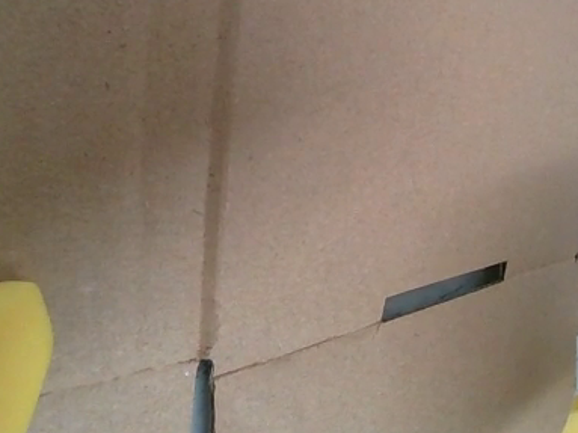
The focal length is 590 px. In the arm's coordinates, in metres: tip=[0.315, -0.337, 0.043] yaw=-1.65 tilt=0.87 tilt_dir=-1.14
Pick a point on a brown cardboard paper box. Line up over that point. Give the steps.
Brown cardboard paper box: pixel (298, 49)
Where the gripper would land: (213, 269)
Offset right in the image ≈ 0.020 m
Offset up in the image ≈ 0.043 m
Image right, in the arm's axes = (cos(yaw), sin(yaw)) = (cos(-1.65), sin(-1.65)) = (-0.079, -0.997)
Image up, in the arm's axes = (-sin(yaw), cos(yaw)) = (0.997, -0.079)
Move = offset right × image right + offset up × image up = 0.020 × (-0.079, -0.997) + 0.043 × (0.997, -0.079) = (0.041, -0.023) m
Goal = tip + move = (0.315, -0.337) + (0.041, -0.023) = (0.356, -0.360) m
Distance to move = √(0.041² + (-0.023)²) = 0.047 m
Already lined up (within 0.02 m)? 0.047 ≥ 0.02, so no
